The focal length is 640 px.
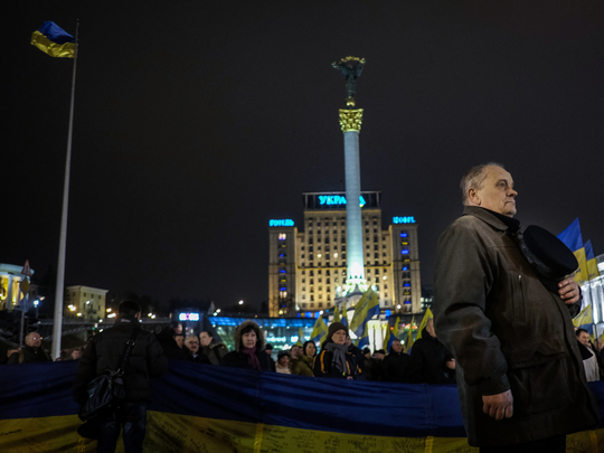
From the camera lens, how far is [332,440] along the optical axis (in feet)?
23.9

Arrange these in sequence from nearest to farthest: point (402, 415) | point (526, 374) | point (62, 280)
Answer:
1. point (526, 374)
2. point (402, 415)
3. point (62, 280)

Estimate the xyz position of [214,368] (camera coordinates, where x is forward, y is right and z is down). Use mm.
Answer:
(7897, -1072, 1742)

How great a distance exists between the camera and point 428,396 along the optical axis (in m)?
7.34

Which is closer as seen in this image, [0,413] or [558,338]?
[558,338]

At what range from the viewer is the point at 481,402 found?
3215 millimetres

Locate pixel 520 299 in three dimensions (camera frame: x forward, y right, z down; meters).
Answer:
(3.36, 1.17, 0.39)

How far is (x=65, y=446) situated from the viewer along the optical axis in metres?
7.80

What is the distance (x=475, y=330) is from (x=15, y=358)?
33.6 feet

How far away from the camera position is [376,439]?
7220 millimetres

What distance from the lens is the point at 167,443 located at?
7.69 metres

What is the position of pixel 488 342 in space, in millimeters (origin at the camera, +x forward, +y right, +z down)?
(3098, 916, 572)

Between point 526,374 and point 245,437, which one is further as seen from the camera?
point 245,437

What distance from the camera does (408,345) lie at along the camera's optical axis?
72.3 ft

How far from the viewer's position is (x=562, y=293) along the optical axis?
3.47 m

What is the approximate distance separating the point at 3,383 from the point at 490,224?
6735 mm

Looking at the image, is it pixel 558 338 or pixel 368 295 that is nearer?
pixel 558 338

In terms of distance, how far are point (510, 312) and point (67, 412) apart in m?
6.29

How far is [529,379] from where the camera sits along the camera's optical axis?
321cm

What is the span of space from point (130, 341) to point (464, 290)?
4537mm

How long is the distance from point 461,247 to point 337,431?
4.52 metres

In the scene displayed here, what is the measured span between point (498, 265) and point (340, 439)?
14.6 feet

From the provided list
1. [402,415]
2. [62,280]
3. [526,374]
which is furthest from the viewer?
[62,280]
